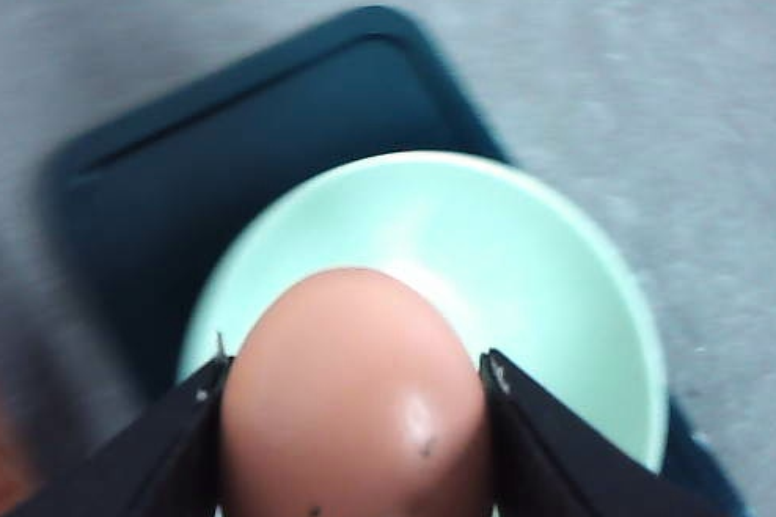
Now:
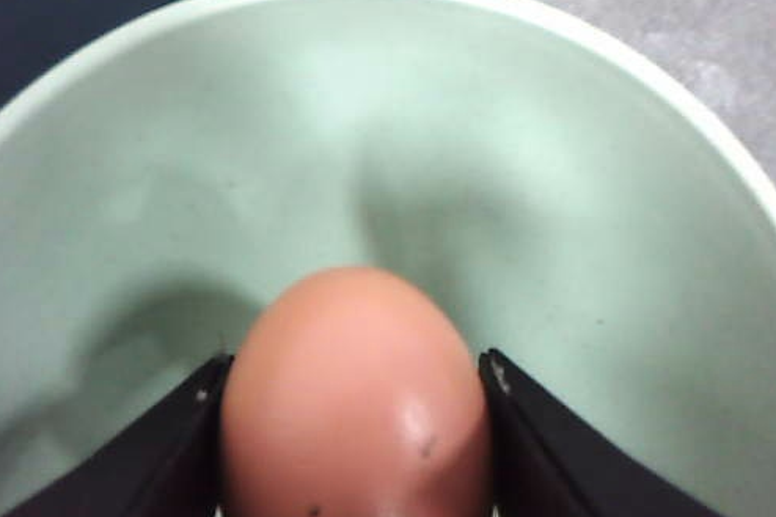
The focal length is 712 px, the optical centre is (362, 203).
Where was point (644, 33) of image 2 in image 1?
[578, 178]
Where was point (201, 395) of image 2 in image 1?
on the gripper
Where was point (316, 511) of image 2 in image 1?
moved
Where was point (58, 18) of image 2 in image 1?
[245, 157]
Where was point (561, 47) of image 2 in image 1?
[515, 188]
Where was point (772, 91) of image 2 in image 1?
[658, 216]
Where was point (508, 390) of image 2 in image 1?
on the gripper
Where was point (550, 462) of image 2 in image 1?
on the gripper
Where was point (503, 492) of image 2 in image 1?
on the gripper
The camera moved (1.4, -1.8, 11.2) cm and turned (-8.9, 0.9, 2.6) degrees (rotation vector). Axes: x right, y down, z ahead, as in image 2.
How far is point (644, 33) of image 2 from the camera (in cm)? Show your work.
Match in image 1: (578, 178)
Lens distortion: small
Without the rotation = (578, 178) rotated by (8.9, -0.9, -2.6) degrees = (566, 56)
Shift in x = 566 − 644 = -78 px
Pixels from centre = 566 − 362 = 204 px
Depth = (focal length × move right − pixels from centre × move ahead) / shift = (712 × 1.4 − 204 × 11.2) / (-78) = (996.8 − 2284.8) / (-78) = -1288 / (-78) = 16.5 cm
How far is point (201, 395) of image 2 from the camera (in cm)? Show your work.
Match in image 1: it moves with the camera, so can't triangulate
Depth by eye ≈ 10.8 cm
